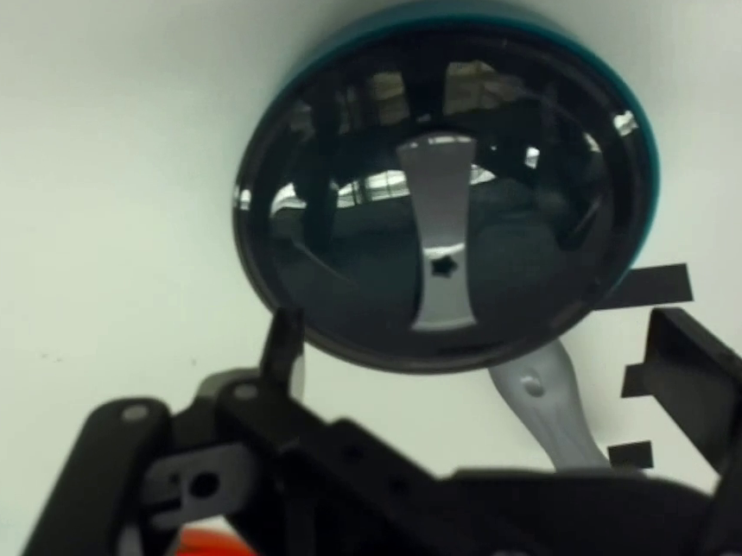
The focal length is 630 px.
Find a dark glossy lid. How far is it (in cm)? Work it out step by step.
Location: (447, 187)
Opposite edges: (236, 190), (653, 201)
Size in the image = √((653 - 236)² + (201 - 190)²) = 417 px
True size ≈ 11.7 cm
Depth = focal length × true size / size in the image = 630 × 11.7 / 417 = 17.7 cm
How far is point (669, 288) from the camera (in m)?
0.23
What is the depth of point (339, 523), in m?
0.09
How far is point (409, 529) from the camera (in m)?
0.08
